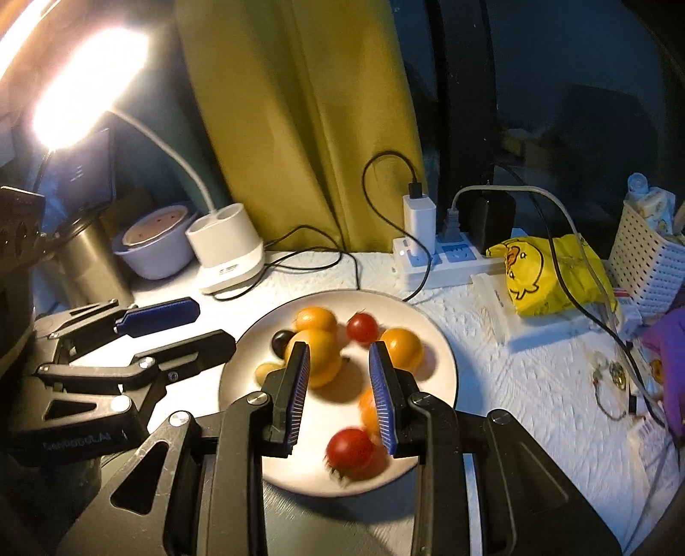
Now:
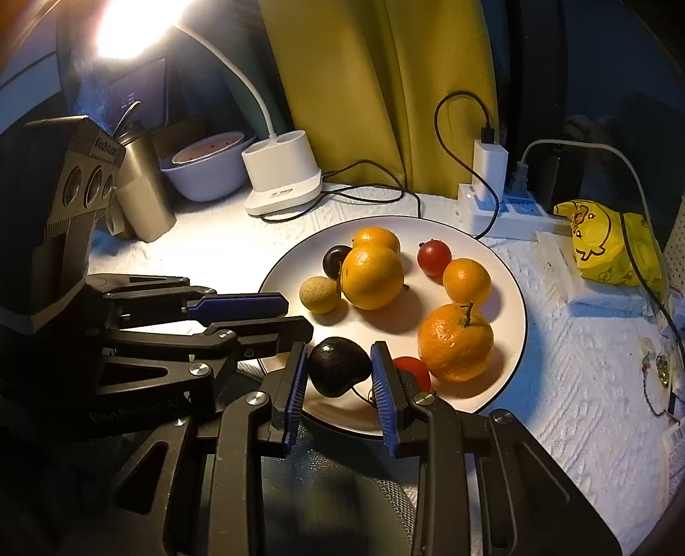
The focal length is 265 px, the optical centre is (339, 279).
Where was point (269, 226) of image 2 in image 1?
[221, 305]
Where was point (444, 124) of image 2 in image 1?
[372, 184]
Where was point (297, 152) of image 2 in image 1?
[238, 226]
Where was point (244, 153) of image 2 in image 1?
[189, 232]
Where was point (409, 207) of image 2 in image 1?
[347, 271]
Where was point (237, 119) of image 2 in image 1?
[179, 192]
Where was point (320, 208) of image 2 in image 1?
[264, 281]
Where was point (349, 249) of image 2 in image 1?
[291, 333]
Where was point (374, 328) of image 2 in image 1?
[321, 401]
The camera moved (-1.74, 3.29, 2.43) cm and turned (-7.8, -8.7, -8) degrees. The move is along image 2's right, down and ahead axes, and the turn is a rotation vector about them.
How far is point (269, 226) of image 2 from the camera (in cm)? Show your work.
In image 1: (221, 305)
Lens distortion: too large to triangulate
Estimated depth ≈ 29.2 cm
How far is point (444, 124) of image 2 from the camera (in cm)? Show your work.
In image 1: (372, 184)
Lens distortion: too large to triangulate
Estimated depth ≈ 22.9 cm
